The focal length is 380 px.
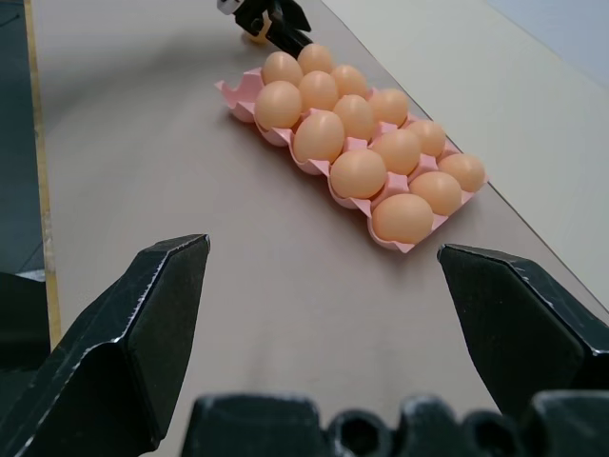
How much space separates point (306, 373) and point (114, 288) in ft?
0.576

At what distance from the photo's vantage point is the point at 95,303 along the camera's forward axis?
64 mm

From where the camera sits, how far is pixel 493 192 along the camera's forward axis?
14.33 inches

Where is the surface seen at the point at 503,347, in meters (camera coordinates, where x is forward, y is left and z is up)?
(0.075, -0.041, -0.024)

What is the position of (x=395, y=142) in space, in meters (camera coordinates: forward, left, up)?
(0.306, -0.077, 0.068)

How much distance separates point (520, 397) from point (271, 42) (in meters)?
0.452

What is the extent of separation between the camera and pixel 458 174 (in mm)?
310

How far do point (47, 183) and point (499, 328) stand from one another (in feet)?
1.008

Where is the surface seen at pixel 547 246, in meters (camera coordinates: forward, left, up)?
(0.327, -0.217, -0.017)

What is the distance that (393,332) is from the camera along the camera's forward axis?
0.813 feet

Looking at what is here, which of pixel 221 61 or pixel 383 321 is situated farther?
pixel 221 61

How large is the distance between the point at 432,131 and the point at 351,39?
26.0 cm

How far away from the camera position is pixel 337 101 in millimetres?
344

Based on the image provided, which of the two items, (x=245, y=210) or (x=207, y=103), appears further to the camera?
(x=207, y=103)

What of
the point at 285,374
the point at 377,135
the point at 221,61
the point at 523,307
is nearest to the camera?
the point at 523,307

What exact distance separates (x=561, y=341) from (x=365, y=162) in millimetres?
227

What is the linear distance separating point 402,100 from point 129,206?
0.834ft

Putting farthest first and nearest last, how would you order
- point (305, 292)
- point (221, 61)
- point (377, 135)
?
point (221, 61) > point (377, 135) > point (305, 292)

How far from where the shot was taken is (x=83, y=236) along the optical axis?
0.836 ft

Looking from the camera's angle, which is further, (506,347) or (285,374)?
(285,374)

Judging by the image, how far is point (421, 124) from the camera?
1.097 feet

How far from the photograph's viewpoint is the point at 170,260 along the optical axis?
0.075 meters

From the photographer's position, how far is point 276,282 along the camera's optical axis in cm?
25.5
